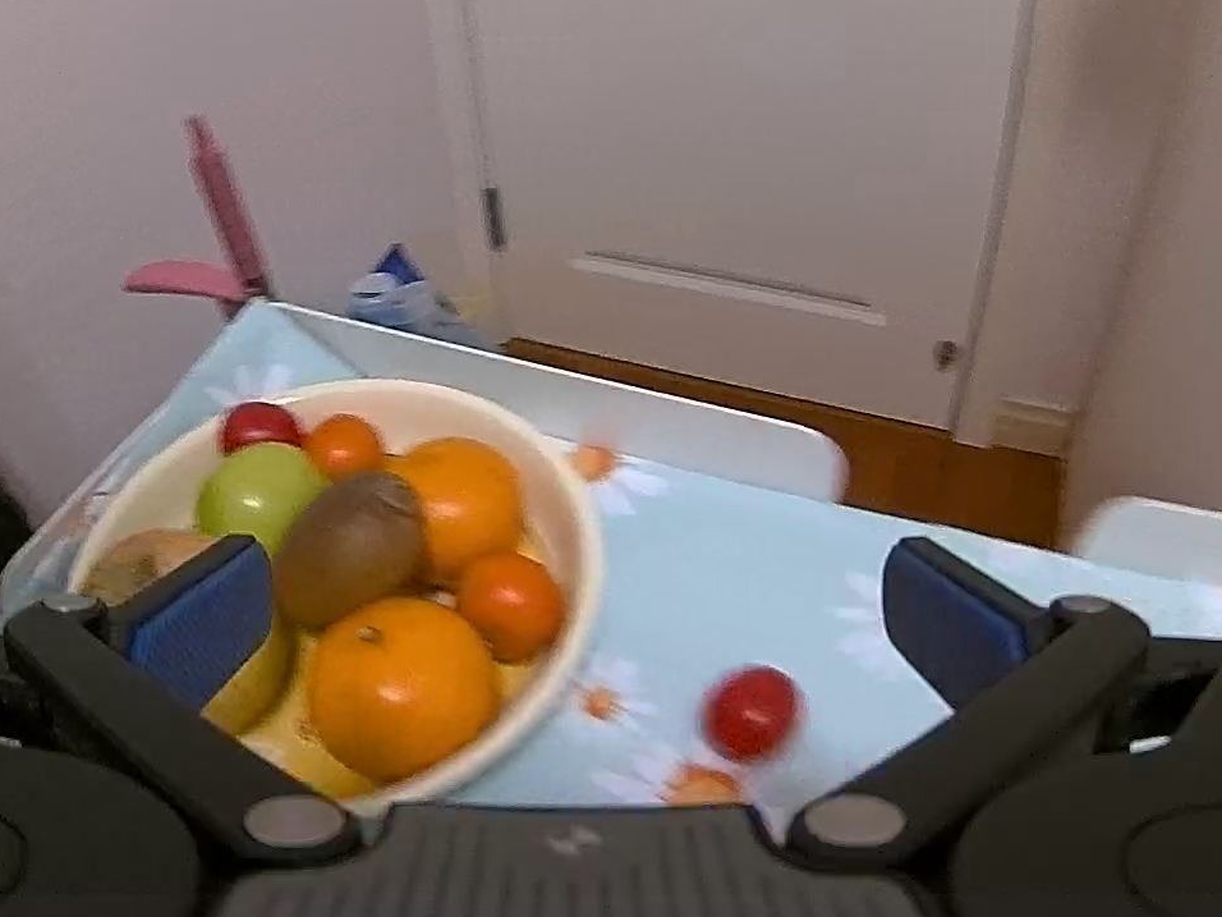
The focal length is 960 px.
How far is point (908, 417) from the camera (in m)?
1.455
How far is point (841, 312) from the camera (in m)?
1.393
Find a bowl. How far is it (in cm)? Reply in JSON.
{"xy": [413, 413], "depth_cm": 40.4}
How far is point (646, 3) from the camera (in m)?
1.225
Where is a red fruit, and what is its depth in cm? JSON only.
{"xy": [753, 707], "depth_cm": 28.4}
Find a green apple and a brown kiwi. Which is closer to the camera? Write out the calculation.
Green apple: at (271, 482), depth ≈ 33.8 cm
Brown kiwi: at (349, 551), depth ≈ 28.8 cm
Depths: 28.8 < 33.8
Closer: brown kiwi
